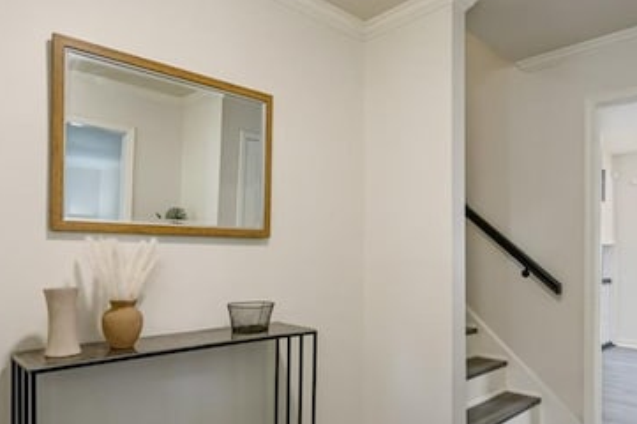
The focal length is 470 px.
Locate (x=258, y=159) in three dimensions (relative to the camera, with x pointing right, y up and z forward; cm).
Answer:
(-28, 24, 218)

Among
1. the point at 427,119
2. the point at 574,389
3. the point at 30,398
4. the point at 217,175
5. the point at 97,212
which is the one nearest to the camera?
the point at 30,398

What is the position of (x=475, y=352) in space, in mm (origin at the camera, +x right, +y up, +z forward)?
(1138, -1024, 3354)

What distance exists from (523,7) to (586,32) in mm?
577

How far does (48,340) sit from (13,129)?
69 cm

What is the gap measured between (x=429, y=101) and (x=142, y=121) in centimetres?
140

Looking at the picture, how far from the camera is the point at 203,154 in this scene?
6.53 ft

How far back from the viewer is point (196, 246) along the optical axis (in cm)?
197

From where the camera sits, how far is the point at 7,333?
1.47 metres

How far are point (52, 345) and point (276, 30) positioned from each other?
5.58 ft

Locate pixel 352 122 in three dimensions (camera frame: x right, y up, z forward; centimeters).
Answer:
(19, 49, 265)

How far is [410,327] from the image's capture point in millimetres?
2419

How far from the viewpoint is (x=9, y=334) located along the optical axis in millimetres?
1474

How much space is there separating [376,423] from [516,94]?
2.42 meters

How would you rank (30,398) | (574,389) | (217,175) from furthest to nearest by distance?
(574,389), (217,175), (30,398)

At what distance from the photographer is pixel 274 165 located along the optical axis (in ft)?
7.39

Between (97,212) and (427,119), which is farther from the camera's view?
(427,119)

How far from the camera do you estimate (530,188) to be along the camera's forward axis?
3240 millimetres

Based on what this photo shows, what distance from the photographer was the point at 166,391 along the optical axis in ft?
5.96

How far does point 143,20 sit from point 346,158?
1.21 meters

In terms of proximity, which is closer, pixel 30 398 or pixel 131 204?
pixel 30 398

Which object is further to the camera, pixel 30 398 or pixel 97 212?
pixel 97 212

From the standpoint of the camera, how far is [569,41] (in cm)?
302
